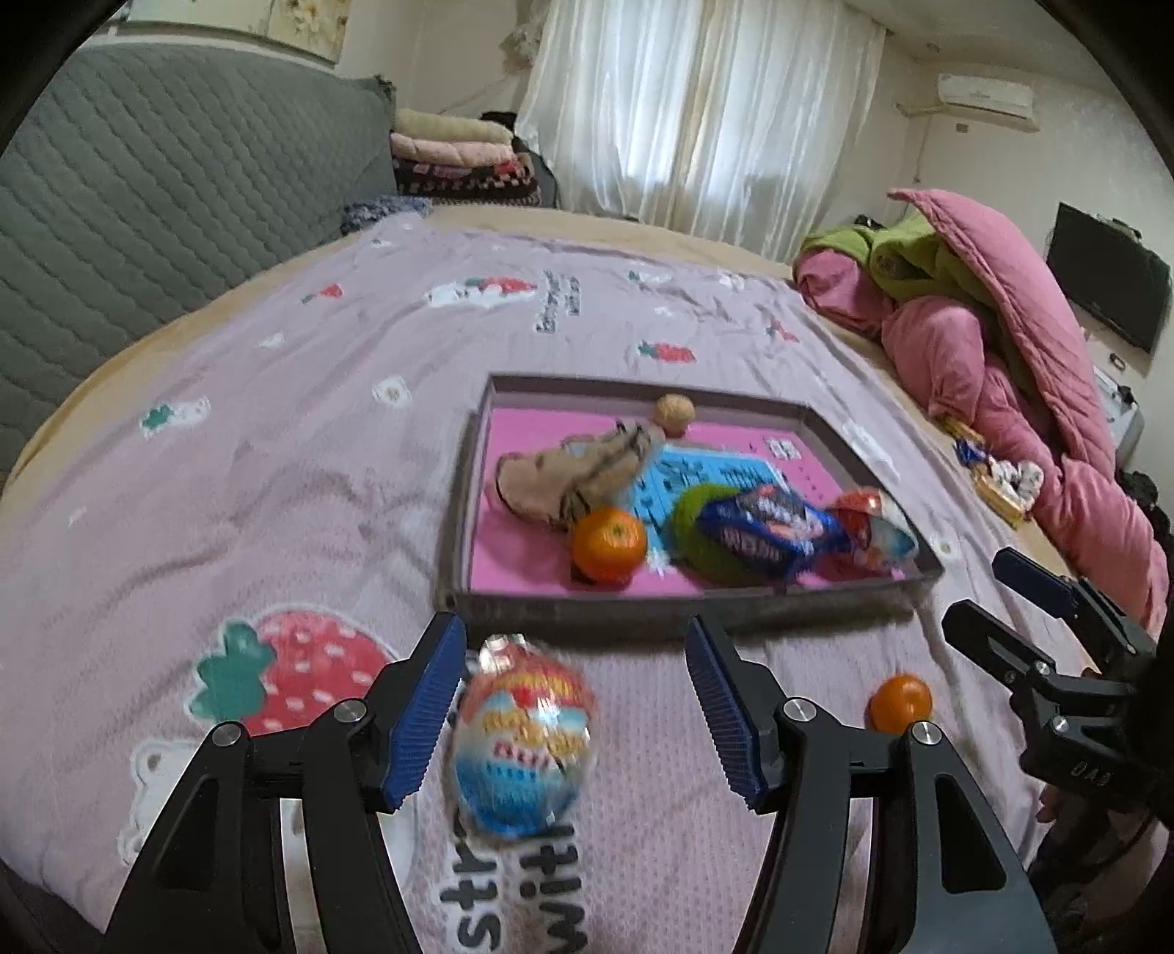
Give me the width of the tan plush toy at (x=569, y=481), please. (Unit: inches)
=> 1.5 in
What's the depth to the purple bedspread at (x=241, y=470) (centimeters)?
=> 25.2 cm
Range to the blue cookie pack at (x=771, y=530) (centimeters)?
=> 21.4 cm
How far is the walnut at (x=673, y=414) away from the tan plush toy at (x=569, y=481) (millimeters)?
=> 171 mm
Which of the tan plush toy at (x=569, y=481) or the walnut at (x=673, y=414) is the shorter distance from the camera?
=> The tan plush toy
